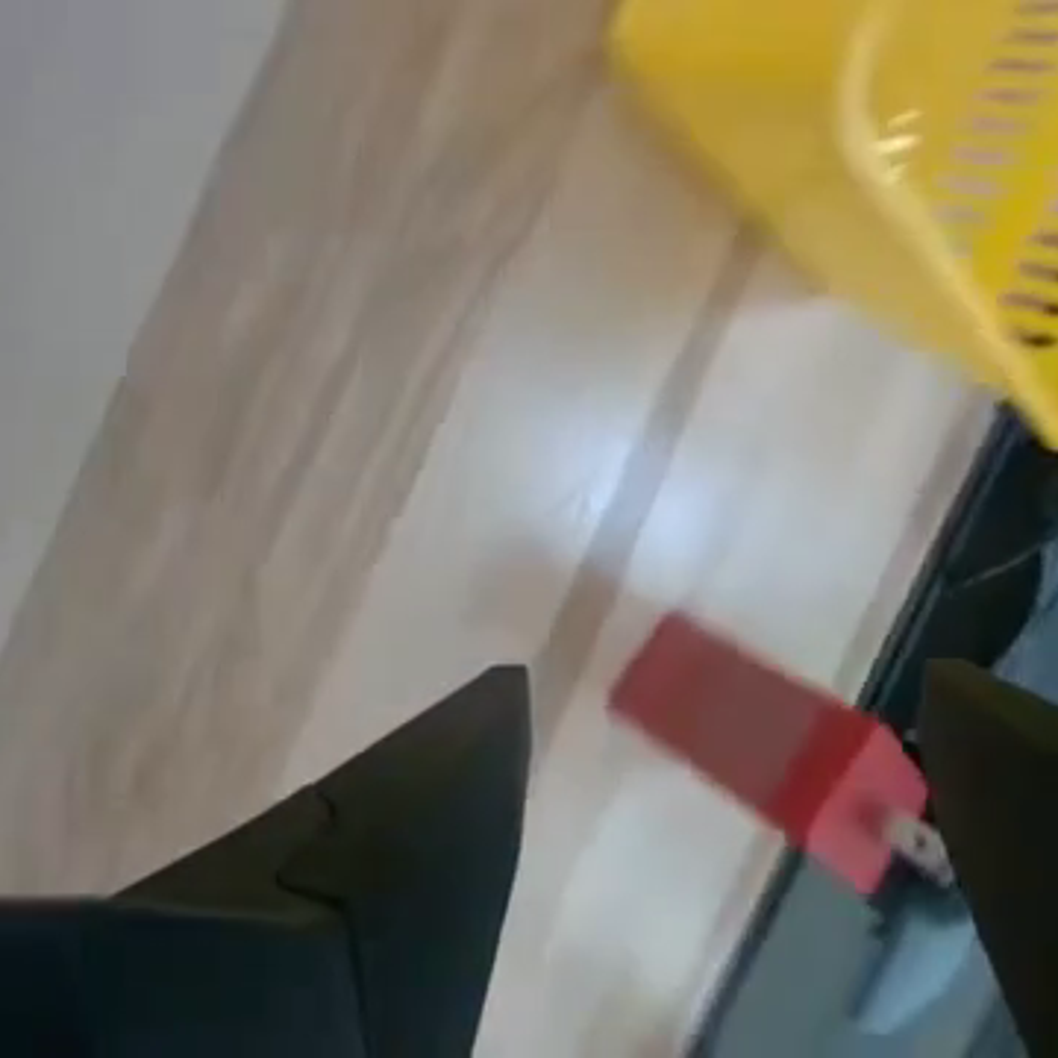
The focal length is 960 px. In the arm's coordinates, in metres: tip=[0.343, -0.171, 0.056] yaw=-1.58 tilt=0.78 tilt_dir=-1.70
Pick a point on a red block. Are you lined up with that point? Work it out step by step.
Red block: pixel (809, 762)
Going straight down, the gripper lands at: (411, 525)
Gap right in the image ≈ 0.053 m
Gap up in the image ≈ -0.053 m
Image right, in the arm's axes = (cos(yaw), sin(yaw)) = (cos(-1.58), sin(-1.58)) = (-0.009, -1.000)
Image up, in the arm's axes = (-sin(yaw), cos(yaw)) = (1.000, -0.009)
Move = gap right × image right + gap up × image up = 0.053 × (-0.009, -1.000) + (-0.053) × (1.000, -0.009) = (-0.053, -0.053) m
Goal = tip + move = (0.343, -0.171) + (-0.053, -0.053) = (0.290, -0.224) m
Length of the move = √((-0.053)² + (-0.053)²) = 0.075 m
Lined up (within 0.02 m)? 0.075 ≥ 0.02, so no
